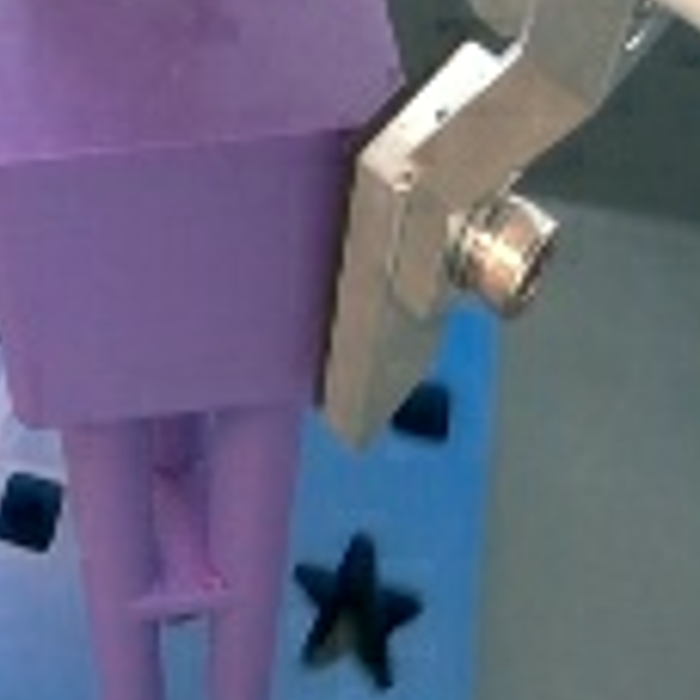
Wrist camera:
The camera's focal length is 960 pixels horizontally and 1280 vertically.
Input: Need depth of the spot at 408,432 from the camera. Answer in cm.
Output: 40.3
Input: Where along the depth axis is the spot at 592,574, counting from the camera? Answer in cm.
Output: 41.7
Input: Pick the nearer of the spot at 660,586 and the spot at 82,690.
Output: spot at 82,690
